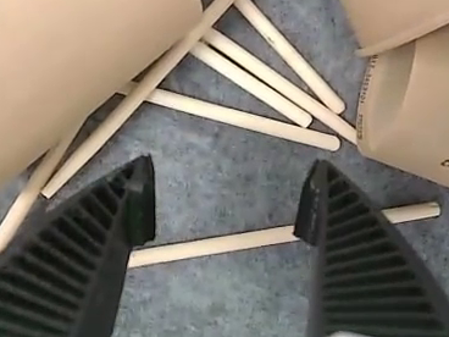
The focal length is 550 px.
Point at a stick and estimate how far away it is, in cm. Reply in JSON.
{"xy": [222, 43], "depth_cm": 20.6}
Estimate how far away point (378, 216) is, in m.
0.109
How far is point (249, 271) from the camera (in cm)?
20.2
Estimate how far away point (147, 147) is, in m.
0.201
